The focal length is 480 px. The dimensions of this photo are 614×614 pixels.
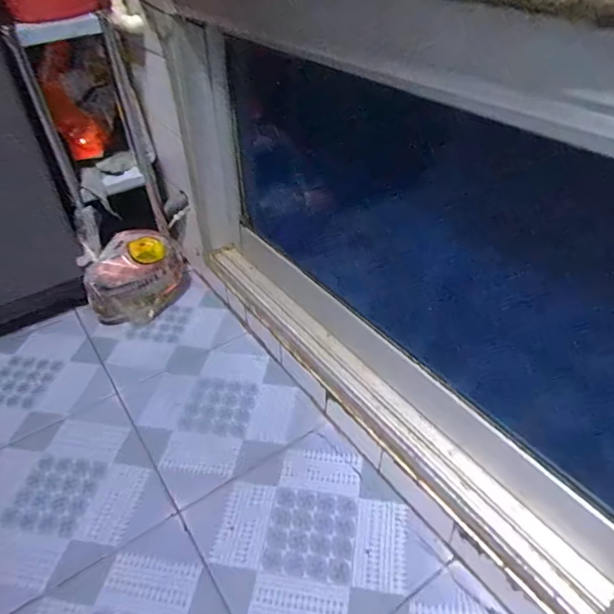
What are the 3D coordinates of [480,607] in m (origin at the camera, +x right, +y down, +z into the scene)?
(0.231, 0.400, 0.643)

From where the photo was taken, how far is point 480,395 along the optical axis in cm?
68.0

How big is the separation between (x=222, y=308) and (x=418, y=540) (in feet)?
2.143

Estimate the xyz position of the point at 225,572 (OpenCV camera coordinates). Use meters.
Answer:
(-0.117, 0.379, 0.689)

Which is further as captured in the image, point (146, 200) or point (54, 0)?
point (146, 200)

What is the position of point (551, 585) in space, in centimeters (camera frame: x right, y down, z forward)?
(28.8, 32.8, 56.7)

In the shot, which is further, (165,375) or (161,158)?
(161,158)

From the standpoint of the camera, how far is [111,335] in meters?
1.079

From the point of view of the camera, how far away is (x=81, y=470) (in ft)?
2.666

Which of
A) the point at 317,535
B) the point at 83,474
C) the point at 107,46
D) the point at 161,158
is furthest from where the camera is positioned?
the point at 161,158

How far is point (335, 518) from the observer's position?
29.26 inches

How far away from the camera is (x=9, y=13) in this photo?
32.83 inches

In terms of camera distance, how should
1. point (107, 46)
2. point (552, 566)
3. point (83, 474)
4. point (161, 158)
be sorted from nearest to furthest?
point (552, 566) < point (83, 474) < point (107, 46) < point (161, 158)

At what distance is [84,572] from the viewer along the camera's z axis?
2.221 ft

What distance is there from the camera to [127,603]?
66.1cm

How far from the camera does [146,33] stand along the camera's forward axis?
0.911m

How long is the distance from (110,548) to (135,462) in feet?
0.452

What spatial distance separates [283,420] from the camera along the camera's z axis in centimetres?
88.3

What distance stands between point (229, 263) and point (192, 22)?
46.8 centimetres

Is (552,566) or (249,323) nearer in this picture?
(552,566)

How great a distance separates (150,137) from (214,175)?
19.2cm

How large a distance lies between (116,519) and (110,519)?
0.012 metres

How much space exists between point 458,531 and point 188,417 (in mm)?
500
